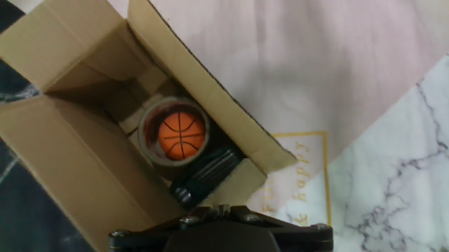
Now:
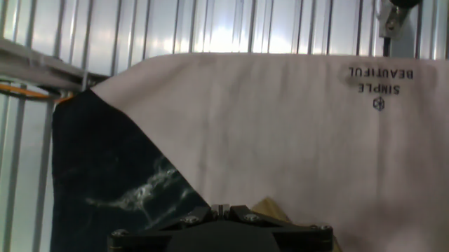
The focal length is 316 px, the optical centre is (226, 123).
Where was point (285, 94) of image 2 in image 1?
out of view
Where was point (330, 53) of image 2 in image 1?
out of view
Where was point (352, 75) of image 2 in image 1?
out of view
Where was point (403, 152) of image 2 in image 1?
[281, 19]
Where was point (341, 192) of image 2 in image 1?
[228, 61]
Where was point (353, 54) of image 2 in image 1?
out of view
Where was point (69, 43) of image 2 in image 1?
out of view
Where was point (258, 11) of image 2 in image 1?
out of view
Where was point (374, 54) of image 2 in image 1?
out of view
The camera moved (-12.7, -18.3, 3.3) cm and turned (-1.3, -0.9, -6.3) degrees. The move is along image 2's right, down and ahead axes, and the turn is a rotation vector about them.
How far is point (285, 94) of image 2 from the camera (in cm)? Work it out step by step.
Match in image 1: out of view, so can't triangulate
Depth by eye ≈ 41.2 cm
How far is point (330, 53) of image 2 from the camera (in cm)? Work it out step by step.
Match in image 1: out of view, so can't triangulate
Depth by eye ≈ 41.7 cm
